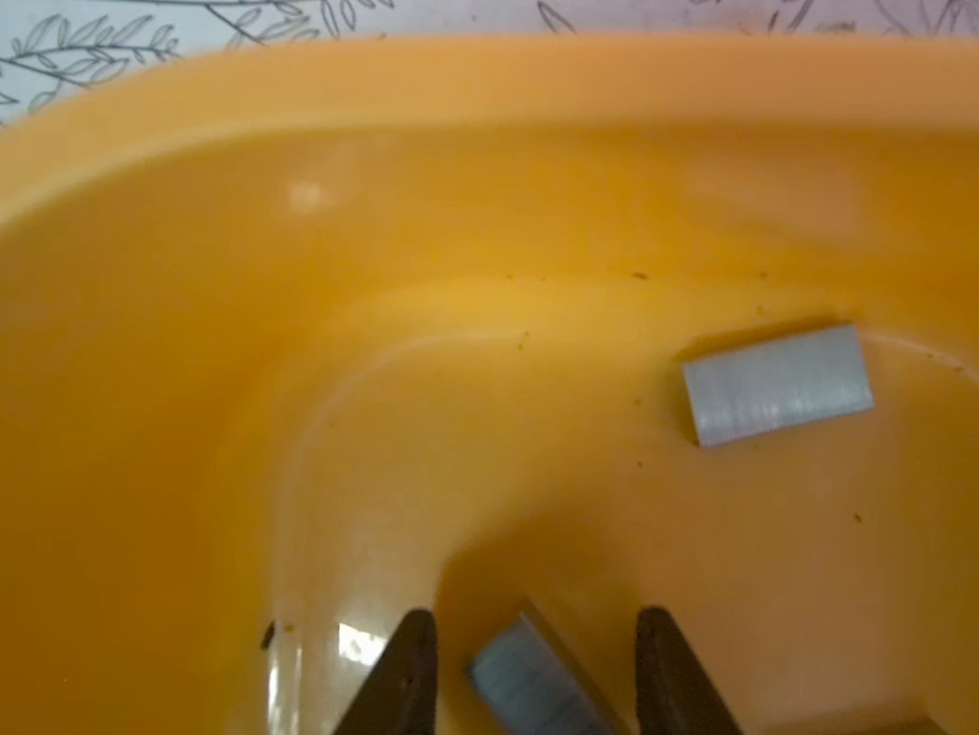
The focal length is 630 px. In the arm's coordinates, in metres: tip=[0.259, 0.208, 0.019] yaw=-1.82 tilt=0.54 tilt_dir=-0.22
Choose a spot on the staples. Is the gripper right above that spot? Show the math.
Staples: pixel (778, 385)
Spot straight below the gripper: (529, 636)
Error right in the picture ≈ 0.038 m
Error up in the picture ≈ 0.037 m
Picture right, in the arm's axes = (cos(yaw), sin(yaw)) = (cos(-1.82), sin(-1.82)) = (-0.247, -0.969)
Picture up, in the arm's axes = (-sin(yaw), cos(yaw)) = (0.969, -0.247)
Move = error right * picture right + error up * picture up = 0.038 * (-0.247, -0.969) + 0.037 * (0.969, -0.247) = (0.026, -0.046) m
Target = tip + move = (0.259, 0.208) + (0.026, -0.046) = (0.285, 0.162) m
Distance to move = sqrt(0.026^2 + (-0.046)^2) = 0.053 m
Lined up (within 0.02 m)? 0.053 >= 0.02, so no
